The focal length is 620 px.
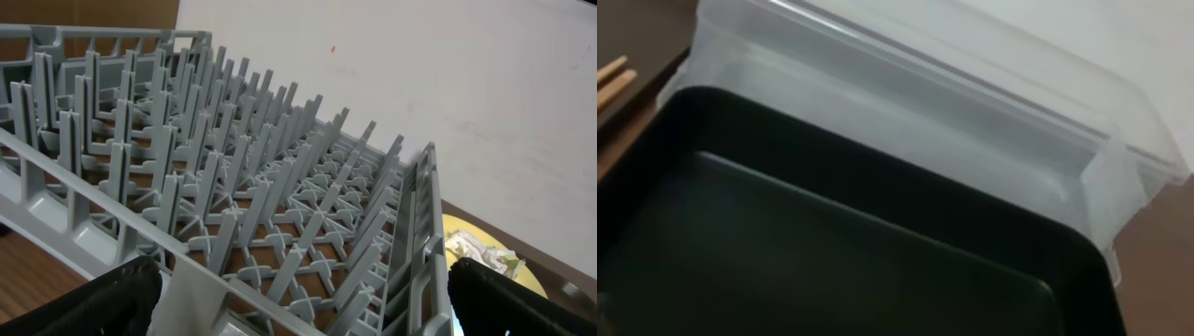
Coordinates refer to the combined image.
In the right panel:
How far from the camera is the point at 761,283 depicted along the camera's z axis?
1.024ft

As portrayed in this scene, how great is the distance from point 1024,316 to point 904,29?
183mm

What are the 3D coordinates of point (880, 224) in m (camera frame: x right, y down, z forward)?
(-0.009, 0.034, 0.384)

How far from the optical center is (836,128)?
377 millimetres

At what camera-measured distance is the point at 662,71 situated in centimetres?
39.8

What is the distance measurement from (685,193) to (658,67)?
0.113 metres

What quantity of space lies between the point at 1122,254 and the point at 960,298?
0.175 m

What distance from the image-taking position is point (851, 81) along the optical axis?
13.95 inches

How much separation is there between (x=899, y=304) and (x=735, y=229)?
3.76 inches

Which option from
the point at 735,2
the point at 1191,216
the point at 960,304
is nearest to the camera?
the point at 735,2

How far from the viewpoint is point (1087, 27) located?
0.582 meters

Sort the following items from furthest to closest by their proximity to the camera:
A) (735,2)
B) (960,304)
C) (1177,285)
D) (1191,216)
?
(1191,216)
(1177,285)
(960,304)
(735,2)

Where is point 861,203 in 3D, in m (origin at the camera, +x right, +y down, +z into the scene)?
(-0.020, 0.021, 0.381)

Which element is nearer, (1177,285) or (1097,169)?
(1097,169)

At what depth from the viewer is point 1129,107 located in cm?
43.4

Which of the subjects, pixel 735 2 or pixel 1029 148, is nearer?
pixel 735 2

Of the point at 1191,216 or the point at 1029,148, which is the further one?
the point at 1191,216

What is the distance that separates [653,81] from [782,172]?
0.102m

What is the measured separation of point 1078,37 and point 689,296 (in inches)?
17.47

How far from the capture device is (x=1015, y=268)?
1.299ft

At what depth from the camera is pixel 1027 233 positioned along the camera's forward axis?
38.3 cm

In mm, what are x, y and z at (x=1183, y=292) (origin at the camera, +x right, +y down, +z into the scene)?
(216, 94, 462)

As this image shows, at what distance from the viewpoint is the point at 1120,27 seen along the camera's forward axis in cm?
57.8
